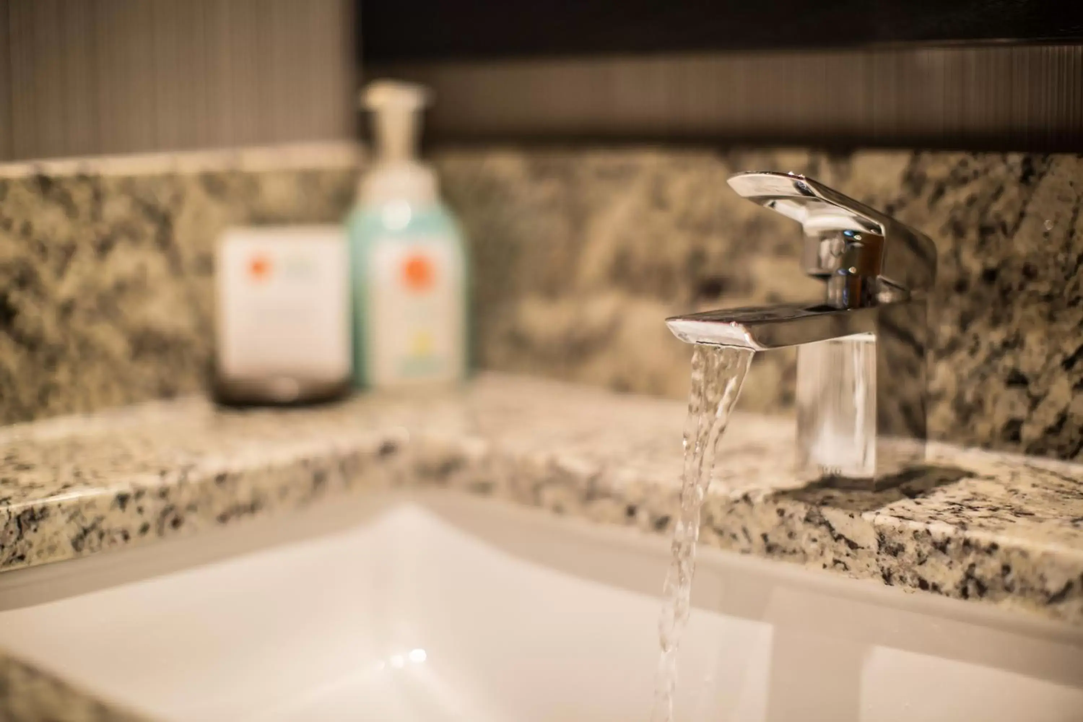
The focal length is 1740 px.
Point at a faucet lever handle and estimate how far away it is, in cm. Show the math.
Location: (846, 233)
Edges: (735, 174), (930, 281)
Size in pixels = √((930 − 735)² + (281 − 174)²) = 222 px
Actual size ≈ 10.1 cm
Depth = focal length × actual size ÷ size in pixels = 1740 × 10.1 ÷ 222 = 79.2 cm
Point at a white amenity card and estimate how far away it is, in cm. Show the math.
Location: (284, 303)
Edges: (279, 226), (287, 375)
Size in pixels = √((287 − 279)² + (375 − 226)²) = 149 px
Actual size ≈ 8.4 cm
Depth = focal length × actual size ÷ size in pixels = 1740 × 8.4 ÷ 149 = 98.1 cm
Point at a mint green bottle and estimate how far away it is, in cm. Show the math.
Location: (404, 258)
Edges: (393, 82), (413, 381)
Size in pixels = √((413 − 393)² + (381 − 82)²) = 300 px
Actual size ≈ 17.1 cm
Depth = focal length × actual size ÷ size in pixels = 1740 × 17.1 ÷ 300 = 99.2 cm
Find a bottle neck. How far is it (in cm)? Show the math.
Location: (399, 184)
Edges: (361, 185), (435, 183)
Size in pixels = √((435 − 361)² + (185 − 183)²) = 74 px
Actual size ≈ 4.3 cm
Depth = focal length × actual size ÷ size in pixels = 1740 × 4.3 ÷ 74 = 101.1 cm
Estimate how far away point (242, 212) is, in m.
1.00
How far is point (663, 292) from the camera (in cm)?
96.0
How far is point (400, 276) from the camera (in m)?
0.98
